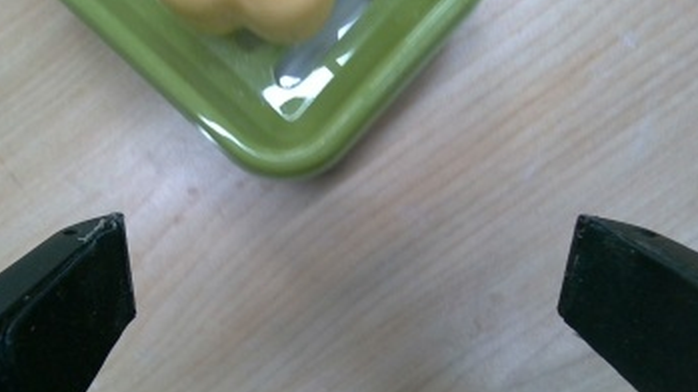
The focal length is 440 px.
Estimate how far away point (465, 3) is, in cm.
10.8
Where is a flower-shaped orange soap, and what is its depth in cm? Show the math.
Pixel: (281, 9)
Edge pixels: (177, 13), (329, 13)
Apparent span = 329 - 177 = 152 px
Actual span ≈ 4.1 cm
Distance = focal length · actual span / apparent span = 440 · 4.1 / 152 = 11.9 cm
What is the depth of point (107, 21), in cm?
11.6
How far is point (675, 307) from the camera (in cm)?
6.7
